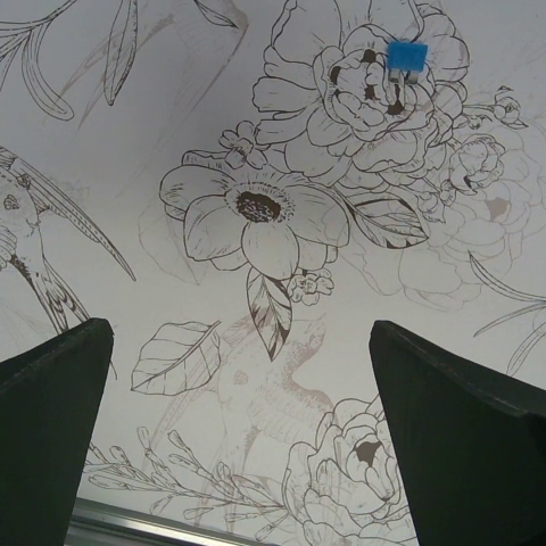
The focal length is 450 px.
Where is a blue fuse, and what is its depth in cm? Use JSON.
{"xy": [407, 56], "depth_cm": 22.0}
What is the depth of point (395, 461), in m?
0.26
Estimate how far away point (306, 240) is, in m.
0.23
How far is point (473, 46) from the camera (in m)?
0.22
